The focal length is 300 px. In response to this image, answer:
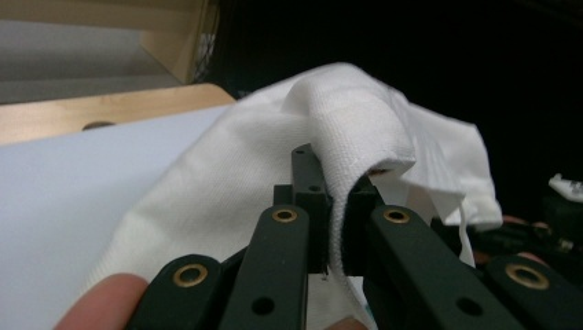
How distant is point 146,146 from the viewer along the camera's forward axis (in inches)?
14.37

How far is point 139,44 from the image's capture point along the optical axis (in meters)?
2.04

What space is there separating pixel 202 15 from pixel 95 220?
1629 mm

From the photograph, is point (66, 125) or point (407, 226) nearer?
point (407, 226)

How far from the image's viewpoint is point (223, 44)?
1.39 meters

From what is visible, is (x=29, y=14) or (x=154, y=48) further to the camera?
(x=154, y=48)

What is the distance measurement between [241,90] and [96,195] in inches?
53.10

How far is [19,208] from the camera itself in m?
0.26

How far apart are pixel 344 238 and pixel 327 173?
0.02 meters

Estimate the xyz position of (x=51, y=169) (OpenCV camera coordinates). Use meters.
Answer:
(-0.239, 0.005, 0.295)

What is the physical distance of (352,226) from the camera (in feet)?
0.28

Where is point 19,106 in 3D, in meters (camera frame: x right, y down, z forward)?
(-0.336, -0.073, 0.367)

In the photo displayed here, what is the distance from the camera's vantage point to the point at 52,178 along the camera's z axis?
0.947 ft

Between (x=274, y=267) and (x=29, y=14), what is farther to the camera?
(x=29, y=14)

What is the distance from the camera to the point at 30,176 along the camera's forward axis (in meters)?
0.28

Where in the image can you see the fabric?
(344, 138)

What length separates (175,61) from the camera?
1.85 m

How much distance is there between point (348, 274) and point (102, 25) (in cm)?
164.8
